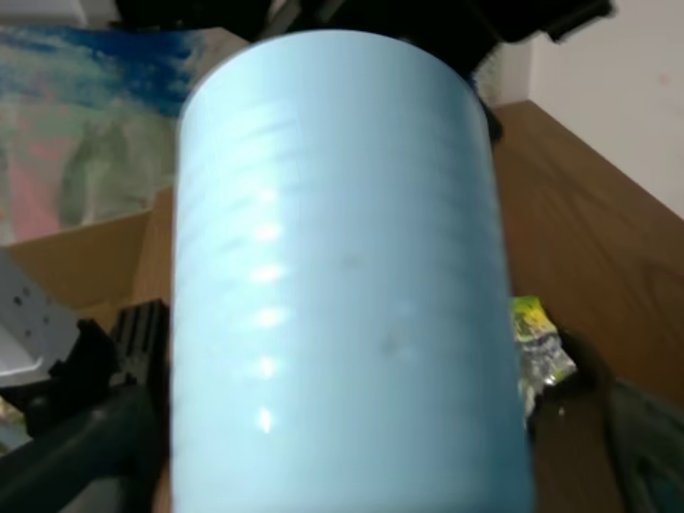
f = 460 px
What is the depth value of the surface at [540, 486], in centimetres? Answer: approx. 40.1cm
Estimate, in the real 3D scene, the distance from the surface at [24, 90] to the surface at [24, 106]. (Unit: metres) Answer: approx. 0.028m
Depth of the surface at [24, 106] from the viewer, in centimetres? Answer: approx. 84.0cm
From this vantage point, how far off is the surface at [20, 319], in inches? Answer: approx. 15.6in
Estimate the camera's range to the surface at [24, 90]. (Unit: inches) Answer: approx. 32.5in
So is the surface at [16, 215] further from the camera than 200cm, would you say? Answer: nope
